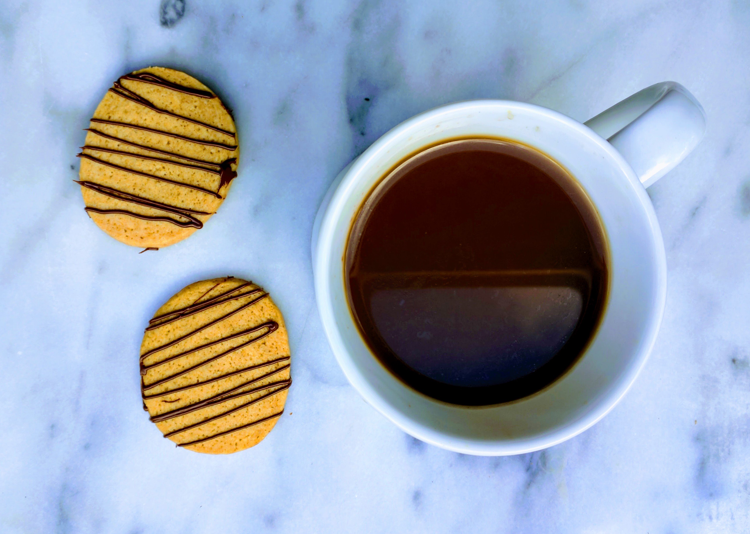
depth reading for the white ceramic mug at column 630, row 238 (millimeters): 154
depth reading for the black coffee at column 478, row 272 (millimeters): 171
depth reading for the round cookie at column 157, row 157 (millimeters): 200
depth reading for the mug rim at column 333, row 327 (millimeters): 149
